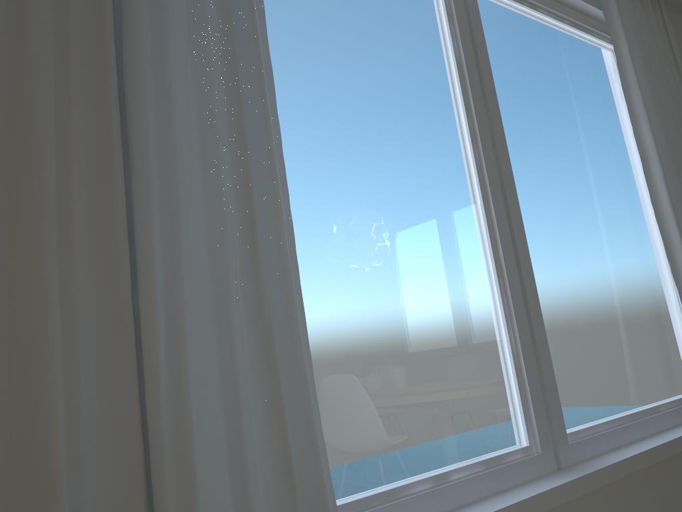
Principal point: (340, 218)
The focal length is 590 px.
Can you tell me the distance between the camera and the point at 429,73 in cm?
207

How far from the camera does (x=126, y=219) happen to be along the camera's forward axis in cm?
115

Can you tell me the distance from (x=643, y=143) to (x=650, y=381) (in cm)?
105

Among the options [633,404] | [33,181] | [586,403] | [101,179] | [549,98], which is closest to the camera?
[33,181]

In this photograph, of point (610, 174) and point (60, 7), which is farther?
point (610, 174)

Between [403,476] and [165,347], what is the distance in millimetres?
816

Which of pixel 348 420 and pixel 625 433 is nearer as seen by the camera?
pixel 348 420

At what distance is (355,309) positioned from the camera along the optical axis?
5.21 ft

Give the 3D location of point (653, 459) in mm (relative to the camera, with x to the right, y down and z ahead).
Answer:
(1063, 820, 2009)

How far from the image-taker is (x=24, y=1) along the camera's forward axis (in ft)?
3.60

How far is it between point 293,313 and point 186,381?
0.96ft

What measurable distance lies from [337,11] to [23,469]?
150cm

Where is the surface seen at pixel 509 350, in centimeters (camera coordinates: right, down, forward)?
(55, 43, 192)

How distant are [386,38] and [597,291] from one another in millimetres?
1304

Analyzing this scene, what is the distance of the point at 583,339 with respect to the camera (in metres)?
2.20

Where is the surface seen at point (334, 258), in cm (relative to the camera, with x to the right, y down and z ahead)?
(-2, 11, 159)

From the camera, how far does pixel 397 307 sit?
5.52ft

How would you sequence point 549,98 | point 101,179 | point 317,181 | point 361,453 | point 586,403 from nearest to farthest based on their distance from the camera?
point 101,179 < point 361,453 < point 317,181 < point 586,403 < point 549,98

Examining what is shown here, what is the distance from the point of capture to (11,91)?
3.45 ft

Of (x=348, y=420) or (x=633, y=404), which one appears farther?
(x=633, y=404)

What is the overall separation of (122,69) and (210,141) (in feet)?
0.77

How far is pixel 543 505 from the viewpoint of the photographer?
162cm

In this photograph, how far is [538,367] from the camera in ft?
6.44
